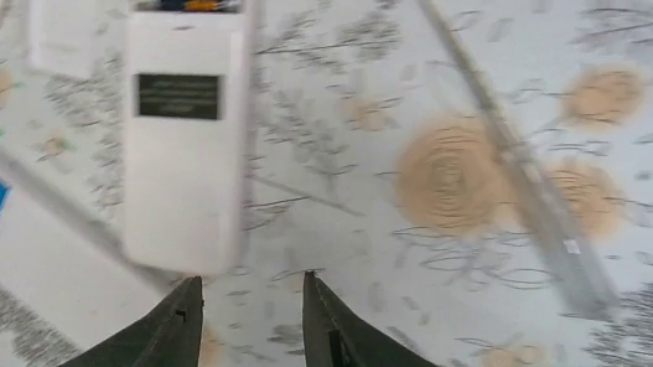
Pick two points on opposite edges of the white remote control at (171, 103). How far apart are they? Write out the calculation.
Real size ≈ 5.1 cm
Edge pixels: (126, 102), (250, 106)
Apparent size = sqrt((250 - 126)^2 + (106 - 102)^2) = 124 px
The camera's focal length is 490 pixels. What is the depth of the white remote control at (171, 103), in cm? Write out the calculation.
Distance from the camera = focal length * real size / apparent size = 490 * 5.1 / 124 = 20.2 cm
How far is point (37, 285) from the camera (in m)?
0.232
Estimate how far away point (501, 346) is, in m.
0.197
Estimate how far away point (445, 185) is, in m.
0.189
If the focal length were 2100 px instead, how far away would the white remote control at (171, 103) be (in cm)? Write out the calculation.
Distance from the camera = focal length * real size / apparent size = 2100 * 5.1 / 124 = 86.4 cm
